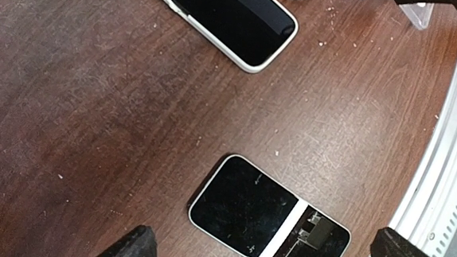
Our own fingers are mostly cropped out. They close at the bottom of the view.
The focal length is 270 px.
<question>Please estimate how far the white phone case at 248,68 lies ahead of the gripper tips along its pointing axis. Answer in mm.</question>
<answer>165 millimeters.</answer>
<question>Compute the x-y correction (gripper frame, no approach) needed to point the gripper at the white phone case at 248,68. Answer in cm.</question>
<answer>1.4 centimeters left / 2.2 centimeters up.</answer>
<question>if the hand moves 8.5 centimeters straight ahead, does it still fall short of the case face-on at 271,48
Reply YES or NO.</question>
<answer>YES.</answer>
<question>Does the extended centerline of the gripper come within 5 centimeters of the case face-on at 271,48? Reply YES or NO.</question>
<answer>YES.</answer>
